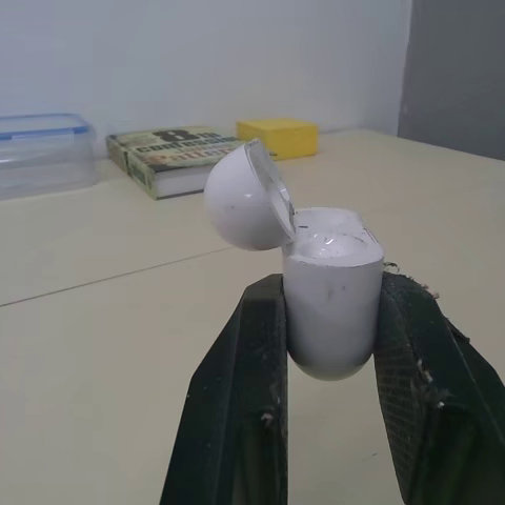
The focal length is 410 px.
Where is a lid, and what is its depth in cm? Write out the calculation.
Position in the image: (246, 197)
Edge pixels: (227, 156), (269, 248)
Apparent span = √((269 − 227)² + (248 − 156)²) = 101 px
Actual span ≈ 1.9 cm
Distance from the camera = focal length × actual span / apparent span = 410 × 1.9 / 101 = 7.7 cm
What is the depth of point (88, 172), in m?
0.50
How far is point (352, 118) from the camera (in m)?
0.88
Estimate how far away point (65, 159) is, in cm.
47.4
